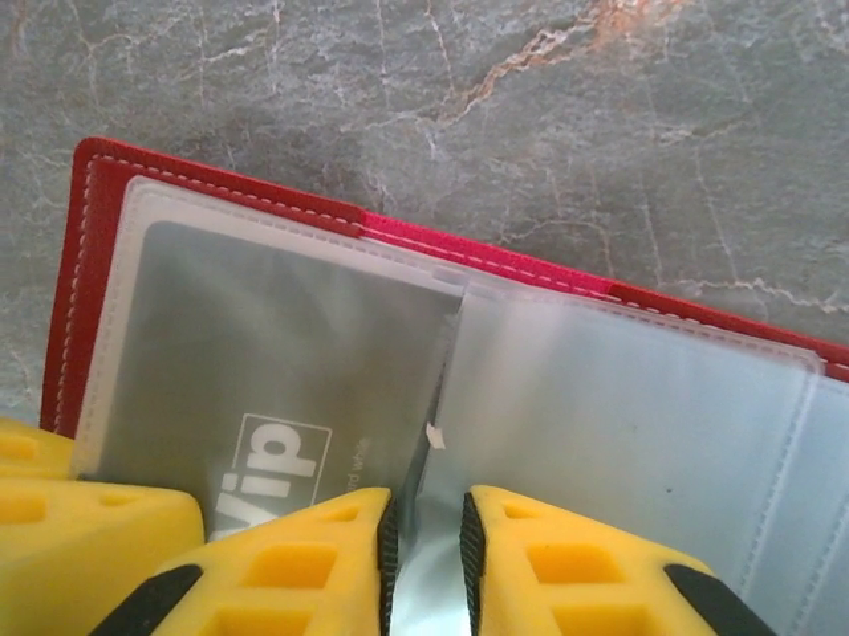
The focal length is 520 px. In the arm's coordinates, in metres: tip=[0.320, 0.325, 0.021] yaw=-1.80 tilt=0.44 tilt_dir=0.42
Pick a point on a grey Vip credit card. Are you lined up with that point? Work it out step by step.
Grey Vip credit card: at (279, 376)
Going straight down, the gripper lands at: (431, 508)
Error right in the image ≈ -0.024 m
Error up in the image ≈ 0.024 m
Image right, in the arm's axes = (cos(yaw), sin(yaw)) = (cos(-1.80), sin(-1.80)) = (-0.227, -0.974)
Image up, in the arm's axes = (-sin(yaw), cos(yaw)) = (0.974, -0.227)
Move = error right × image right + error up × image up = -0.024 × (-0.227, -0.974) + 0.024 × (0.974, -0.227) = (0.029, 0.018) m
New position = tip + move = (0.320, 0.325) + (0.029, 0.018) = (0.349, 0.343) m
Distance to move = √(0.029² + 0.018²) = 0.034 m
Lined up (within 0.02 m)? 0.034 ≥ 0.02, so no
